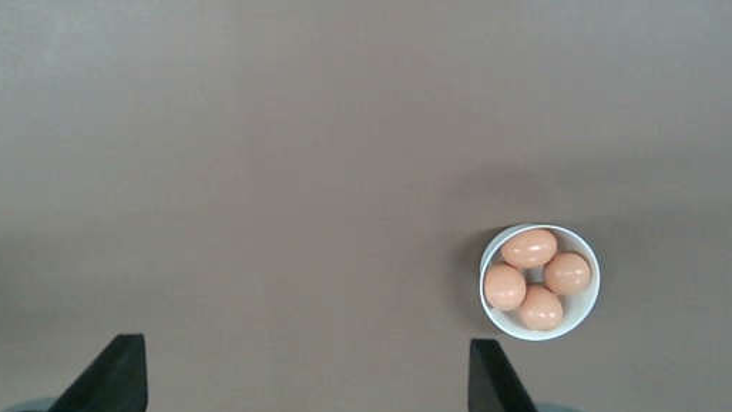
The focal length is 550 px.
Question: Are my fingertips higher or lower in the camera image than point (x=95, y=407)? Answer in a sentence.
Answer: The fingertips are higher in the camera image.

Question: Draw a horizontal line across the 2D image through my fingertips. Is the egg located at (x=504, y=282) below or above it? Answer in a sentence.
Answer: The egg located at (x=504, y=282) appears above the fingertips in the 2D image.

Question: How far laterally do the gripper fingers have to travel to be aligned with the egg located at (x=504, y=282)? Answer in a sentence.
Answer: The arm's lateral step to align the jaws with the egg located at (x=504, y=282) is 16.5 centimetres to the right.

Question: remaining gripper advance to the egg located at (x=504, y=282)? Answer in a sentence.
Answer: Looking down the gripper's axis, the fingertips are behind the egg located at (x=504, y=282) by 35.4 centimetres.

